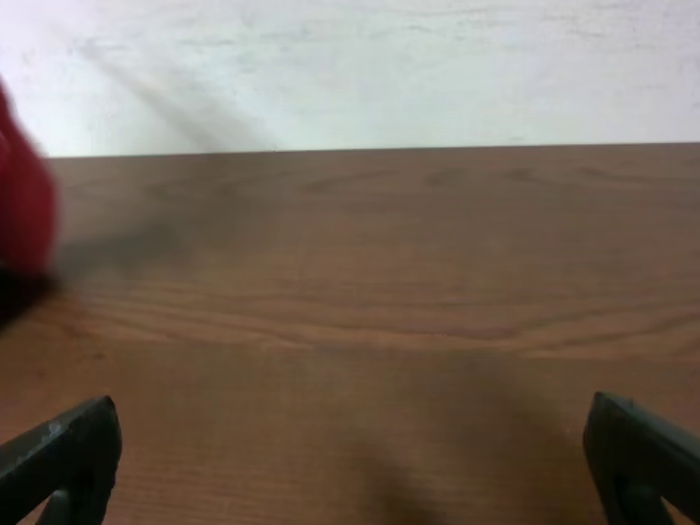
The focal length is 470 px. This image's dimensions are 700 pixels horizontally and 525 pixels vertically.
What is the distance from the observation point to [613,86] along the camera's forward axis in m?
0.529

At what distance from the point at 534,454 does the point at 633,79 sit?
0.461 metres

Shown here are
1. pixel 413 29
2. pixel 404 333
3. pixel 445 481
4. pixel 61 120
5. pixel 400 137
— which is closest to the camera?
pixel 445 481

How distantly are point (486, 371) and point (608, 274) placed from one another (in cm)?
14.7

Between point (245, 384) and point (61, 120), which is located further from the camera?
point (61, 120)

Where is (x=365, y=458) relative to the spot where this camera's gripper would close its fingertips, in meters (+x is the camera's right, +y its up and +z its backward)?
(0.009, -0.074, -0.167)

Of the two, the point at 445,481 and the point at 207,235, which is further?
the point at 207,235

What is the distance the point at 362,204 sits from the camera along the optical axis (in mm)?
492

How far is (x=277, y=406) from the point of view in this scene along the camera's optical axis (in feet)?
0.969

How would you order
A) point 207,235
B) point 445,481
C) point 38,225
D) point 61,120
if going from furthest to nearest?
1. point 61,120
2. point 207,235
3. point 38,225
4. point 445,481

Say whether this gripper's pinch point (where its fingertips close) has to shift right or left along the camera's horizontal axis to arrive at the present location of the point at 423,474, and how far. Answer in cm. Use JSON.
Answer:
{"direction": "right", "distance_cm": 4.0}

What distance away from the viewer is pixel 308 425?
28.3 cm

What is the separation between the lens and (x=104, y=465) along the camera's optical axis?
0.091 metres

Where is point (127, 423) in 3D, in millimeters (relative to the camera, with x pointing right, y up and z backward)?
(-139, -101, -294)

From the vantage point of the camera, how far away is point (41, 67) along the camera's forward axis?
61.3cm

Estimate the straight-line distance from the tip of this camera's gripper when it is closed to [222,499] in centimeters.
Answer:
19.2

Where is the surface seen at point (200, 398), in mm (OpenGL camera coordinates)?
(-97, -88, -306)

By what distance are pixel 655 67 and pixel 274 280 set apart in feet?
1.545

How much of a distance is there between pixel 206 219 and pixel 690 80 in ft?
1.794

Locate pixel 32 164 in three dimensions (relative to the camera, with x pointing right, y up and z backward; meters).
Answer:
(-0.234, 0.073, -0.346)

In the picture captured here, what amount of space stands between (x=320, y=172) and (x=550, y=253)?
28.0cm

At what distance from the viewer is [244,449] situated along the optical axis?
0.273 metres

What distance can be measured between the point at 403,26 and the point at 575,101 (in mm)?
216

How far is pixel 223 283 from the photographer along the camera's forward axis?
1.323 ft

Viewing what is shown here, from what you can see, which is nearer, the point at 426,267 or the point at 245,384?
the point at 245,384

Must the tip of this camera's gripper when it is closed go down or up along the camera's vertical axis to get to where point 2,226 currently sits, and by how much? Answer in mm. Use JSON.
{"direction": "up", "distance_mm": 62}

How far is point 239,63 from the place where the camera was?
574 millimetres
